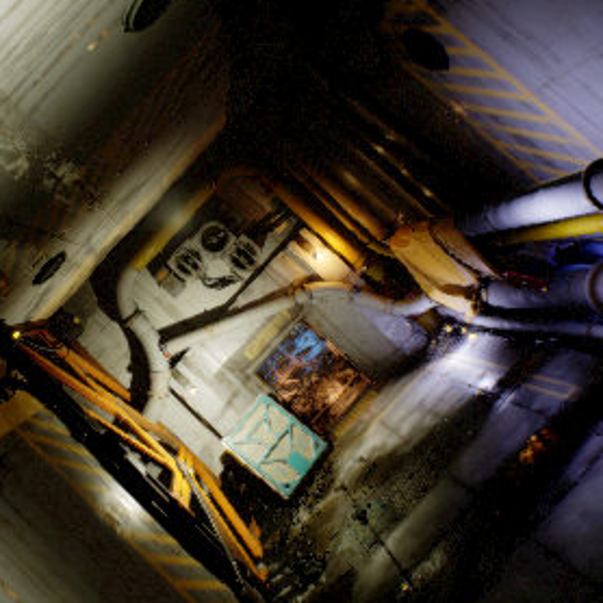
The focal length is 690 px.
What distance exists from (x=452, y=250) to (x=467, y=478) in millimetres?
4514

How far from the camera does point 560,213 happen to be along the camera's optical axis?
947 cm

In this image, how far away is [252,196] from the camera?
690 inches

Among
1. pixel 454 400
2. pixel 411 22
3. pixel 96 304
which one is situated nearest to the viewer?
pixel 411 22

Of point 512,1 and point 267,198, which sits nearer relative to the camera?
point 512,1

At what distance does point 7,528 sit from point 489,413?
26.4 ft

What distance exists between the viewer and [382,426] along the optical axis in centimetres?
1576

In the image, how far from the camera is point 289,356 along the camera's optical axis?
1140 inches

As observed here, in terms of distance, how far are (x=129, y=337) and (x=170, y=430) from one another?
8.34ft

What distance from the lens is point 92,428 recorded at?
12.1 m

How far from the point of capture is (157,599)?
340 inches

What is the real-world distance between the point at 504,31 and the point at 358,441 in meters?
9.66

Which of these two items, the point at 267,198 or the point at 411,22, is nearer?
the point at 411,22

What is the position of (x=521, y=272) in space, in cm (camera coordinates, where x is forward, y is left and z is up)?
(1237, -347, 54)

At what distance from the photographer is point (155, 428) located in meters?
16.3

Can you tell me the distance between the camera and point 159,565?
9602 mm

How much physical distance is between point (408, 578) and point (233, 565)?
332 cm

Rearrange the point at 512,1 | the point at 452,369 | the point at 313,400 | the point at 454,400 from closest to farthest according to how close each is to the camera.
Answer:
the point at 512,1, the point at 454,400, the point at 452,369, the point at 313,400

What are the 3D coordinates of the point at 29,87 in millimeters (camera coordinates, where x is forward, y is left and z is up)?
(5837, 2481, 1943)

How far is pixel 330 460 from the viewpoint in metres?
16.7

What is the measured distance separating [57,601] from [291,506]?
10004 mm

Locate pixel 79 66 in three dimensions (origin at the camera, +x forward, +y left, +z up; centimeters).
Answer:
(643, 221, 233)

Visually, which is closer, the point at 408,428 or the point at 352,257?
the point at 408,428
